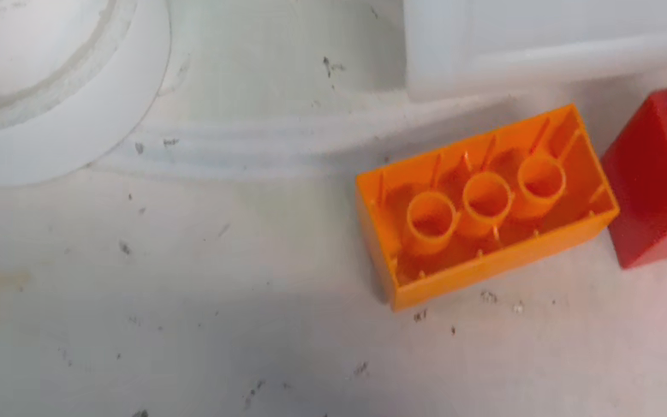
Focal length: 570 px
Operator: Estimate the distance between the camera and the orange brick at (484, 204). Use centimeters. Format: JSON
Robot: {"result_cm": 16.0}
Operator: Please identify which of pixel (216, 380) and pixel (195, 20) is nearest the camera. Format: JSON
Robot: {"result": "pixel (216, 380)"}
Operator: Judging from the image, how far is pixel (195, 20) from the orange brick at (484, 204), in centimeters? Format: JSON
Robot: {"result_cm": 10.7}
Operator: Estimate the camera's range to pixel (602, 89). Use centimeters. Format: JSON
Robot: {"result_cm": 18.9}
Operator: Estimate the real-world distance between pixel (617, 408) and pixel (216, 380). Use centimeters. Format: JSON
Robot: {"result_cm": 11.4}
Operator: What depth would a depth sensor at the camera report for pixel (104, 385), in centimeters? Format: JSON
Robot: {"result_cm": 15.8}
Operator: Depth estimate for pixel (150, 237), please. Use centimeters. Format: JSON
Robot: {"result_cm": 17.6}
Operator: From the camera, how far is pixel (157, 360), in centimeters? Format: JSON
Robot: {"result_cm": 16.1}
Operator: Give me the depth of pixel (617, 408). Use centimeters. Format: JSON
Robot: {"result_cm": 14.9}
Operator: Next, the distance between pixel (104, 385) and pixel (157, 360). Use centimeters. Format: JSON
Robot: {"result_cm": 1.5}
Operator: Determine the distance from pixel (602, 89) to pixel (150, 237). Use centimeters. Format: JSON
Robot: {"result_cm": 14.7}
